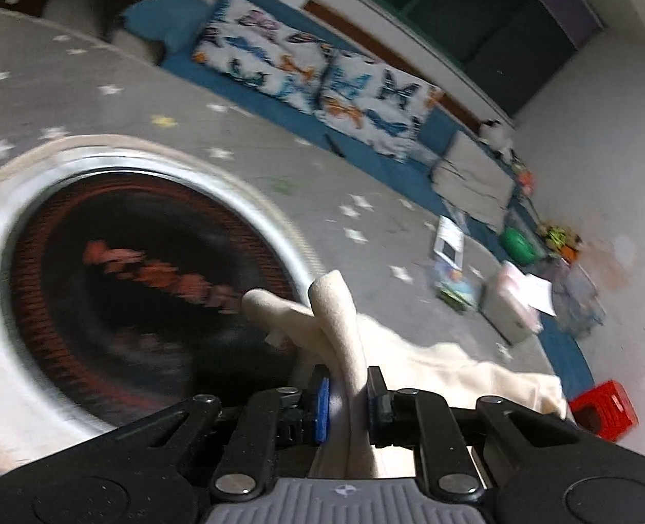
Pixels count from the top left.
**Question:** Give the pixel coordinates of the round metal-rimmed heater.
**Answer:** (x=140, y=270)

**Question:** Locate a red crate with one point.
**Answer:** (x=602, y=409)

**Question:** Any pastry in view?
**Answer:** No.

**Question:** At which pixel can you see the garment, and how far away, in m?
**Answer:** (x=340, y=321), 0.15 m

